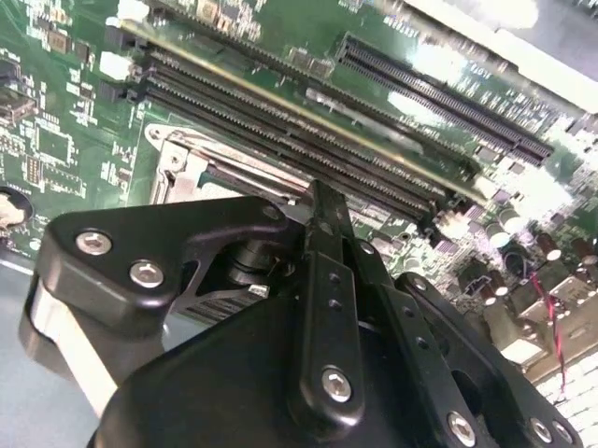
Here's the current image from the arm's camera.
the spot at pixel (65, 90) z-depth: 0.16 meters
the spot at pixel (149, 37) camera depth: 0.13 meters
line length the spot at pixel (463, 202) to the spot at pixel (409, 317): 0.08 meters
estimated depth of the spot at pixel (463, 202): 0.15 meters
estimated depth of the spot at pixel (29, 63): 0.16 meters
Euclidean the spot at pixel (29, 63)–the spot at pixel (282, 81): 0.11 meters
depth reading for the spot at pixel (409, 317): 0.09 meters
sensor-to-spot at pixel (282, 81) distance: 0.14 meters
